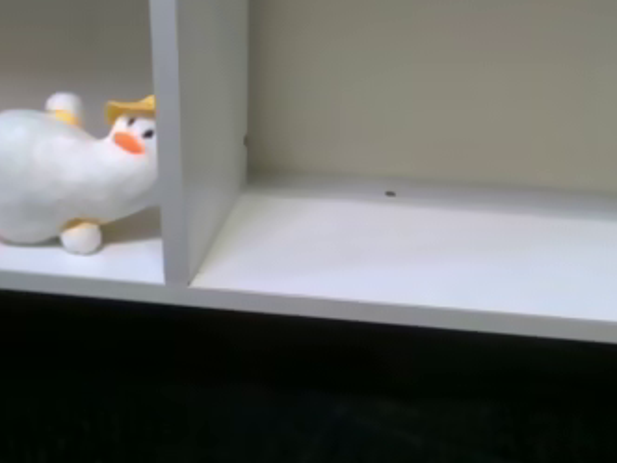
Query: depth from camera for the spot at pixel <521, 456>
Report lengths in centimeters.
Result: It's about 33.5 cm away.
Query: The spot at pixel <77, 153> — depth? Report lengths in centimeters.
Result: Looks like 33.2 cm.
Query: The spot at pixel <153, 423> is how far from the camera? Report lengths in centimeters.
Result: Its depth is about 34.6 cm.
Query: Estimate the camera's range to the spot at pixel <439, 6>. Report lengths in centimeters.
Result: I'd estimate 44.7 cm.
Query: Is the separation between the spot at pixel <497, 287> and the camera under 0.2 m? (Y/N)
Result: N
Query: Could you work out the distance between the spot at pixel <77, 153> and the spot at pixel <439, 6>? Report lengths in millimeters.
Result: Roughly 274 mm.
